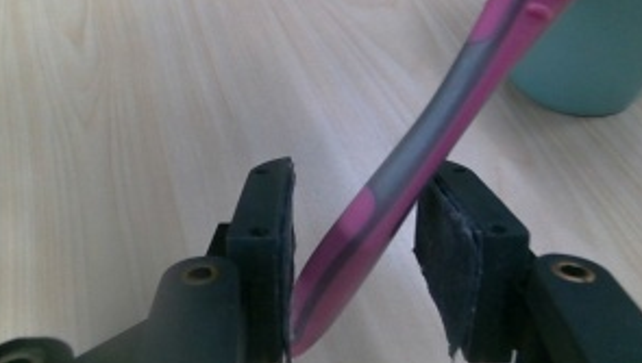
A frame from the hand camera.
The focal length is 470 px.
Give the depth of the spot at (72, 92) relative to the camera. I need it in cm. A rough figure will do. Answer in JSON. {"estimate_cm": 27}
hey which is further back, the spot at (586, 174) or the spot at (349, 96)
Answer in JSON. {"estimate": "spot at (349, 96)"}
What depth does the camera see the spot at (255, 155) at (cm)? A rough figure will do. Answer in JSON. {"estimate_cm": 23}
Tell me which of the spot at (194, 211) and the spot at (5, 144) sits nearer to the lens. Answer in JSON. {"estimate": "spot at (194, 211)"}
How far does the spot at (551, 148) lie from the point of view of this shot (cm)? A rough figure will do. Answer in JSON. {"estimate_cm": 21}
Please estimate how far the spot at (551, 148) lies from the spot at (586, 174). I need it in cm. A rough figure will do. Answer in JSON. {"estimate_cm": 2}
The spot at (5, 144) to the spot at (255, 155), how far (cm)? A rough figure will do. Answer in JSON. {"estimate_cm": 14}
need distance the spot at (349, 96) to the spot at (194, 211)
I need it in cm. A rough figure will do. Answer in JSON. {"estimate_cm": 9}
